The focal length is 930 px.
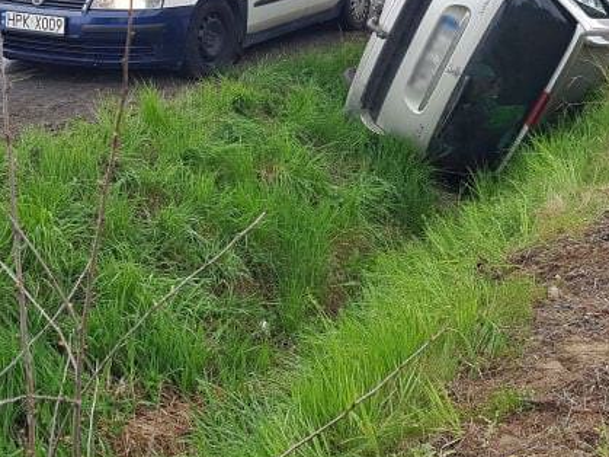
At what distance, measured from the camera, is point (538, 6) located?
593 centimetres

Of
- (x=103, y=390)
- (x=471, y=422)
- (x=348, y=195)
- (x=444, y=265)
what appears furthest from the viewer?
(x=348, y=195)

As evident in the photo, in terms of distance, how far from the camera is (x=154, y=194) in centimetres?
536

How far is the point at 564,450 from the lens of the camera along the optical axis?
2.62m

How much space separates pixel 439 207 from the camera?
6462mm

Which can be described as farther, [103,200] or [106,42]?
[106,42]

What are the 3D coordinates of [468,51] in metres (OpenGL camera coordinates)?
(1.05, 1.13, -5.88)

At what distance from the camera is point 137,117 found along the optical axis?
5936mm

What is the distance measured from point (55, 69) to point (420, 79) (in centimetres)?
317

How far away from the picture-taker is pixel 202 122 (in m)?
6.13

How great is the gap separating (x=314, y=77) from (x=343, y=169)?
1379 millimetres

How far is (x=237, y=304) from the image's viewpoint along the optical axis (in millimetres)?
4937

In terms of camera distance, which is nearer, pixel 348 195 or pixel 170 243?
pixel 170 243

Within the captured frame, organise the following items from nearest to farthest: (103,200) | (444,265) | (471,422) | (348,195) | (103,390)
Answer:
(103,200) < (471,422) < (103,390) < (444,265) < (348,195)

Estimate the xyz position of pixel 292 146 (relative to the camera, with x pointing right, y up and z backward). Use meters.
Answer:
(-0.07, 0.54, -6.10)

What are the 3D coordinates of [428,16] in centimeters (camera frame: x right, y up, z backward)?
(81, 138, -603)

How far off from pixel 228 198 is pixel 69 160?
892 mm

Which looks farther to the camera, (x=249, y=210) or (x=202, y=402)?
(x=249, y=210)

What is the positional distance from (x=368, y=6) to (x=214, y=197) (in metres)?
5.14

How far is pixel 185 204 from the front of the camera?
17.3 ft

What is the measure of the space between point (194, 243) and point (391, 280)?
1.11m

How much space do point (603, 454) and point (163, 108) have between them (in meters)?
4.10

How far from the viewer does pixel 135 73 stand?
24.7 ft
